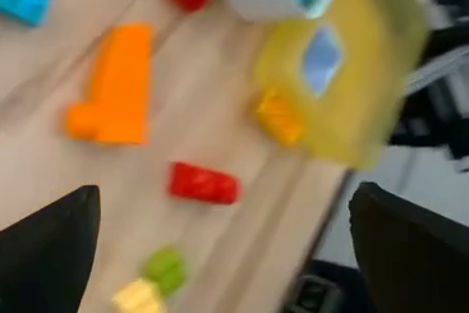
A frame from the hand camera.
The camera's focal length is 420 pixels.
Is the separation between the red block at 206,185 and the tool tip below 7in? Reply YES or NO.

NO.

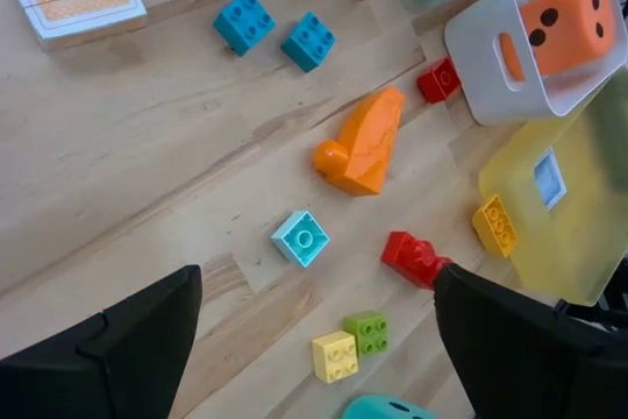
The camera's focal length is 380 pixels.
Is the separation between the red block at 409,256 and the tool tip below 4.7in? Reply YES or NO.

NO.

